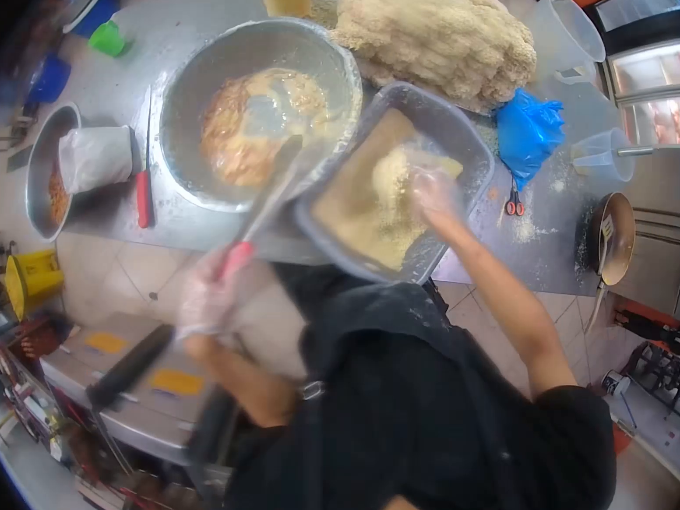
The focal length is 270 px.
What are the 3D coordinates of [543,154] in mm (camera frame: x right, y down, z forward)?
(460, -238, 457)

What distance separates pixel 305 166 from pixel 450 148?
32.5 centimetres

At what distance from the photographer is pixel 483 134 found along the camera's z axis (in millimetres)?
529

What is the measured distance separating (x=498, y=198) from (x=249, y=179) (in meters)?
0.561

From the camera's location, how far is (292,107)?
1.624 feet

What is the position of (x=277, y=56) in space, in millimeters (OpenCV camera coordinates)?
(-142, -417, 442)

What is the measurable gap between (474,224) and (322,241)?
13.93 inches

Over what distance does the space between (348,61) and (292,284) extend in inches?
18.58

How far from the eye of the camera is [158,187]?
46.5 centimetres

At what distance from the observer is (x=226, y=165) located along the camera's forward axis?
49.1 centimetres

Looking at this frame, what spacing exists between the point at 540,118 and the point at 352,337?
1.776 ft

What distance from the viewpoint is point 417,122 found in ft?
1.591

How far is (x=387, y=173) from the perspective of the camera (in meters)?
0.414

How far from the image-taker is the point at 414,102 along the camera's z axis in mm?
431

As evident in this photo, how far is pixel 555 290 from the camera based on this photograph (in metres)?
0.584

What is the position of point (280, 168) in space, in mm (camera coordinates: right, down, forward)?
(-92, -131, 390)

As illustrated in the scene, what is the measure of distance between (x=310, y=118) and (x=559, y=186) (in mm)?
682

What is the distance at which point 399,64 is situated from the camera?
0.380 meters
